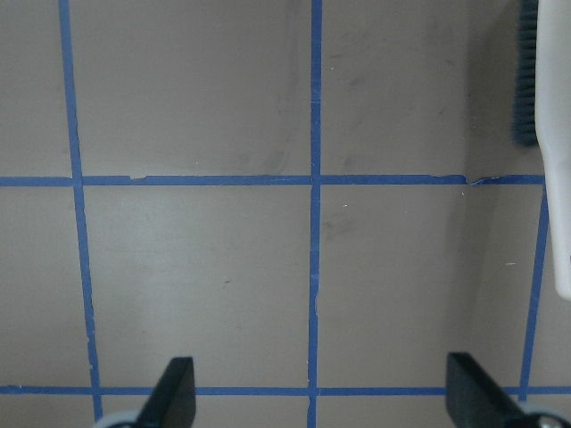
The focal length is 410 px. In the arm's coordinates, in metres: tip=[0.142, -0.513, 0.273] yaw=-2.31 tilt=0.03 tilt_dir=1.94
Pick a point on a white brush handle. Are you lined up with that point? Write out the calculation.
White brush handle: at (554, 20)
Going straight down, the gripper lands at: (303, 237)
Offset right in the image: about 0.211 m
Offset up in the image: about 0.196 m
Image right, in the arm's axes = (cos(yaw), sin(yaw)) = (cos(-2.31), sin(-2.31)) = (-0.674, -0.739)
Image up, in the arm's axes = (-sin(yaw), cos(yaw)) = (0.739, -0.674)
Move = offset right * image right + offset up * image up = 0.211 * (-0.674, -0.739) + 0.196 * (0.739, -0.674) = (0.003, -0.288) m
New position = tip + move = (0.142, -0.513) + (0.003, -0.288) = (0.145, -0.801) m
Distance to move = sqrt(0.003^2 + (-0.288)^2) = 0.288 m
Lined up (within 0.02 m)? 0.288 >= 0.02, so no
